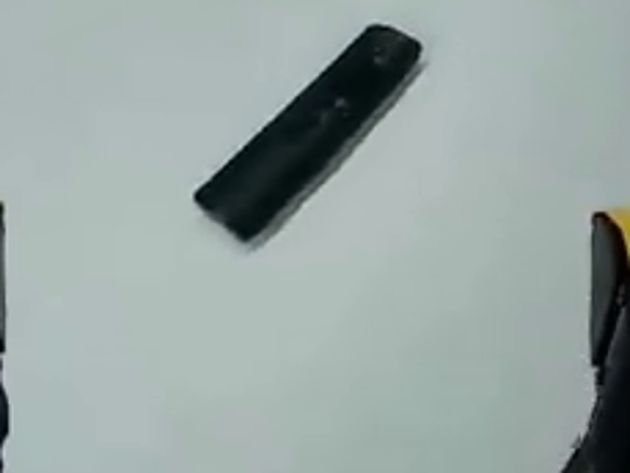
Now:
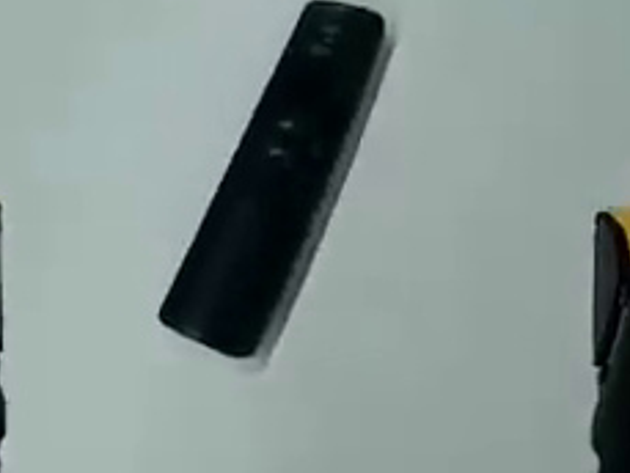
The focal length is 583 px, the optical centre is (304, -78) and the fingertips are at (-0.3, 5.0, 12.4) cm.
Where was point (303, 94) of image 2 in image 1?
[353, 86]
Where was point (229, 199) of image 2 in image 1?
[274, 134]
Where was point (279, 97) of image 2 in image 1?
[330, 82]
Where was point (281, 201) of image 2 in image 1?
[312, 147]
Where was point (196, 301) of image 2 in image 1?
[232, 192]
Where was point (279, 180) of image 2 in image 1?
[316, 133]
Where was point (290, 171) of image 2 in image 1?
[325, 130]
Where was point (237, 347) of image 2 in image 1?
[246, 232]
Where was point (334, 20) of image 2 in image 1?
[391, 42]
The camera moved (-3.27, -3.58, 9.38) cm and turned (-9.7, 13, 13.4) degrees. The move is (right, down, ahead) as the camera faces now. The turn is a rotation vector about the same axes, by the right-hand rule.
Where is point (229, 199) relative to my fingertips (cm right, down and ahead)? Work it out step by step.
Match in image 1: (274, 134)
Lens distortion: too large to triangulate
Depth ≈ 20.1 cm
Right of the camera ≈ -2.8 cm
Down from the camera ≈ 10.4 cm
Offset = (right, down, depth) − fingertips = (-2.8, 10.4, 20.1) − (-0.3, 5.0, 12.4) = (-2.5, 5.4, 7.7) cm
Between the fingers? no
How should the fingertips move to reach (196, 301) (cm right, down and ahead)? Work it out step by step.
Match in image 1: (232, 192)
Lens distortion: too large to triangulate
Depth ≈ 17.3 cm
Right of the camera ≈ -3.8 cm
Down from the camera ≈ 13.4 cm
Offset = (right, down, depth) − fingertips = (-3.8, 13.4, 17.3) − (-0.3, 5.0, 12.4) = (-3.5, 8.4, 4.9) cm
Between the fingers? no
